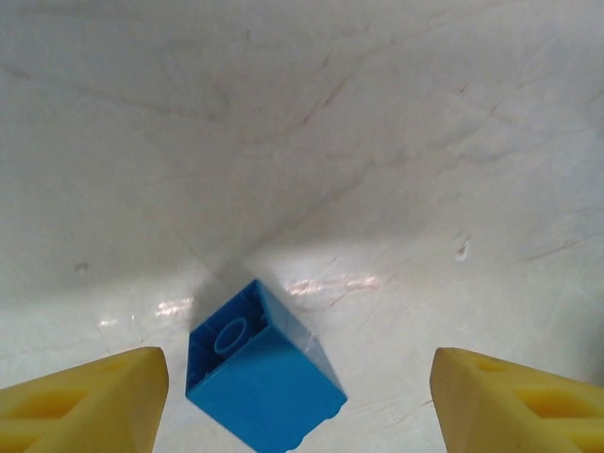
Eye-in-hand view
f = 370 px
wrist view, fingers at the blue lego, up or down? down
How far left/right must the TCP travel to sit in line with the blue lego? 1.1 centimeters to the left
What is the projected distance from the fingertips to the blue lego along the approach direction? 0.7 centimeters
